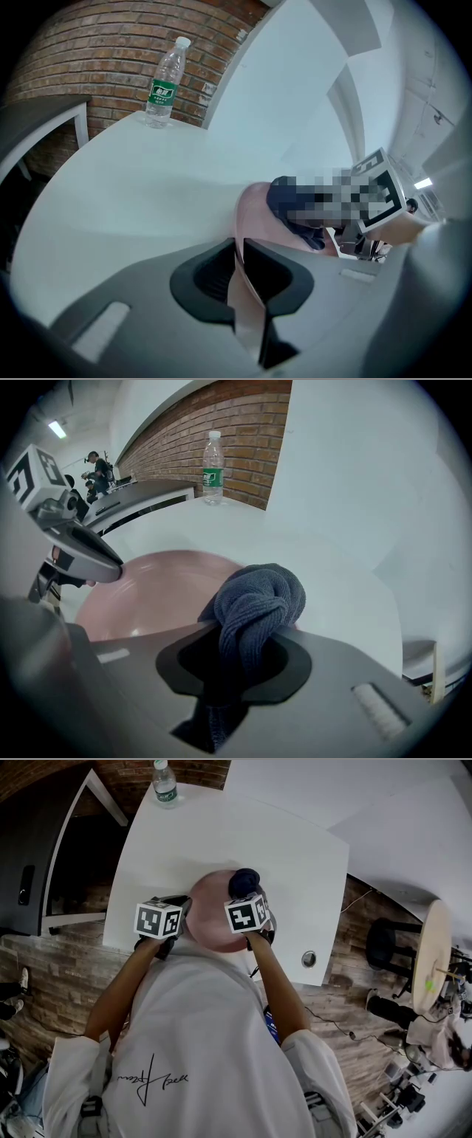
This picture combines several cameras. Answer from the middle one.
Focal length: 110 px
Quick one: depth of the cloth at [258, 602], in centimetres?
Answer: 7.4 cm
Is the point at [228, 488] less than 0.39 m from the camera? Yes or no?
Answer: no
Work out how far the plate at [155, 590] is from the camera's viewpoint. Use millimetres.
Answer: 127 mm
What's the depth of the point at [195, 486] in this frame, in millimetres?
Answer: 708 mm
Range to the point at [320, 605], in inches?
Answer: 5.6 in
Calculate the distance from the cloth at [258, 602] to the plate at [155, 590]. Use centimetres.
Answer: 13.4 cm
